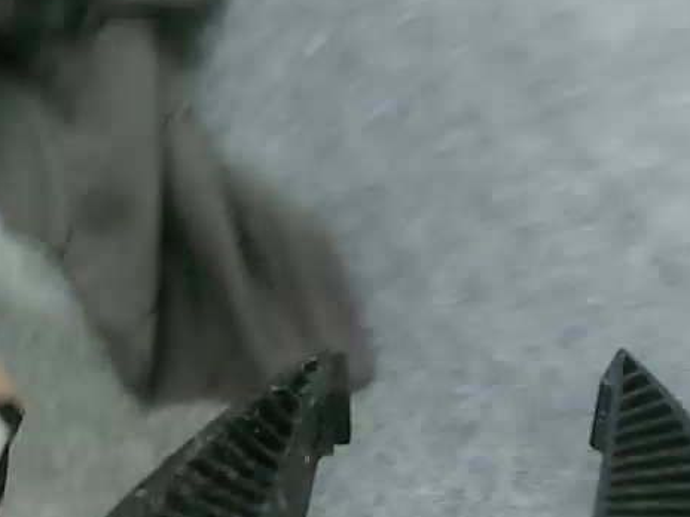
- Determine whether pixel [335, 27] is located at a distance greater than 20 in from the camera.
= No
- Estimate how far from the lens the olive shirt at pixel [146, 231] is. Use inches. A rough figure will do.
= 9
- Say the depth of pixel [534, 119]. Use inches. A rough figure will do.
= 9
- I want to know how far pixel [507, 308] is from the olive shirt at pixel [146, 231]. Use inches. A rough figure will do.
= 5
